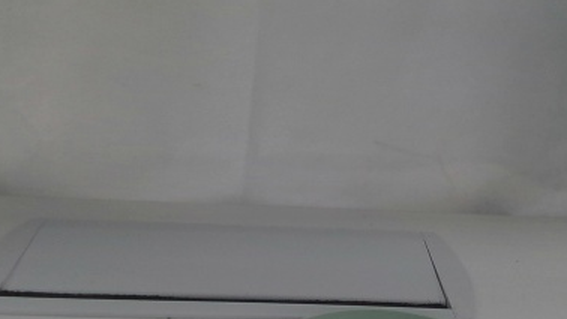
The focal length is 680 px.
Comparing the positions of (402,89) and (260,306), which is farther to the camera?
(402,89)

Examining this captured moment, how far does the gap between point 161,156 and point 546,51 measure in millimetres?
327

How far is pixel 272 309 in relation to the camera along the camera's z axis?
1.453 feet

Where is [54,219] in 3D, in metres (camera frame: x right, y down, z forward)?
(-0.179, 0.047, 0.552)

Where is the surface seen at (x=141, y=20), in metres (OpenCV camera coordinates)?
(-0.107, -0.106, 0.516)

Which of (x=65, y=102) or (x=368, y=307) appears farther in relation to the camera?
(x=65, y=102)

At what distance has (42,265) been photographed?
487 mm

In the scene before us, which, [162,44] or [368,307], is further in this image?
[162,44]

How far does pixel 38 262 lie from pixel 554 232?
40.2 centimetres

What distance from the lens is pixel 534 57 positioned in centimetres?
53.5

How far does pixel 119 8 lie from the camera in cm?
51.3

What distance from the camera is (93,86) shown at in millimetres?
544

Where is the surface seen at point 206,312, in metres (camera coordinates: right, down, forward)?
(-0.049, 0.097, 0.443)

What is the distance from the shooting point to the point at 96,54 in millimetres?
531

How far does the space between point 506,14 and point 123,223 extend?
0.342 metres

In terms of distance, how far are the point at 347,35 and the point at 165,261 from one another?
21.7 centimetres

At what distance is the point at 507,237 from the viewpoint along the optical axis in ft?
1.818

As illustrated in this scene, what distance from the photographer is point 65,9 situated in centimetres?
51.5

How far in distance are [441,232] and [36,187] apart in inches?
13.41

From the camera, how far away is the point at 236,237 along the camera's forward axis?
21.05 inches

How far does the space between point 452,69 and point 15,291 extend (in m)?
0.356
